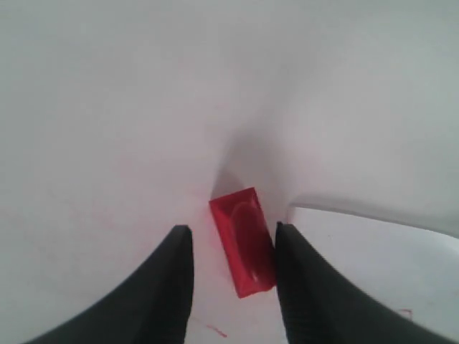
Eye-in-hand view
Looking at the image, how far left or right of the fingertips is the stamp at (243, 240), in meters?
Right 0.004 m
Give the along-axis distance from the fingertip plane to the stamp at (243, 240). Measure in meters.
0.012 m
